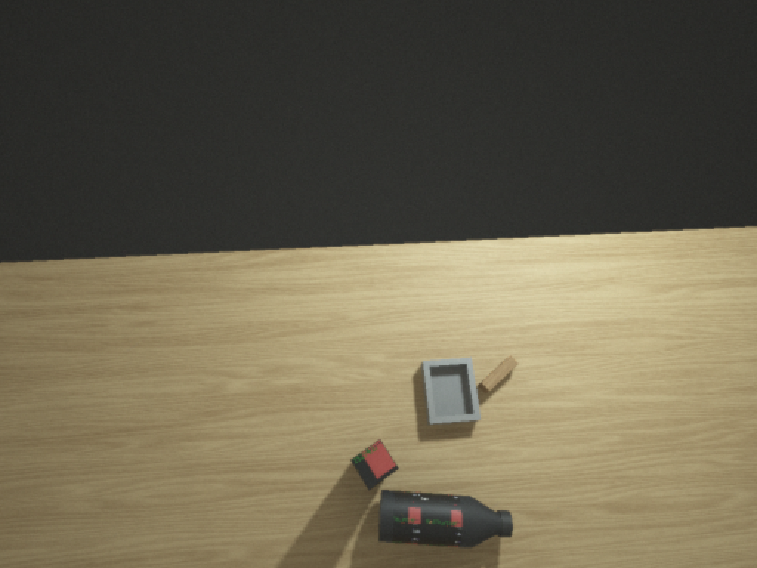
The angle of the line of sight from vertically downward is 21°.
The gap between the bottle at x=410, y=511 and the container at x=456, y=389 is 8 cm.
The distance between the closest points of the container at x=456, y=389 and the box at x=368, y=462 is 7 cm.
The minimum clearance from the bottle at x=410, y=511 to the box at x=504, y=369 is 13 cm.
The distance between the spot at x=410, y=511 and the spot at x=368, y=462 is 11 cm.
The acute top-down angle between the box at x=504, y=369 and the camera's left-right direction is 41°.
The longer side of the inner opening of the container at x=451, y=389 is 7 cm.
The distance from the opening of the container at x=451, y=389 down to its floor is 2 cm.
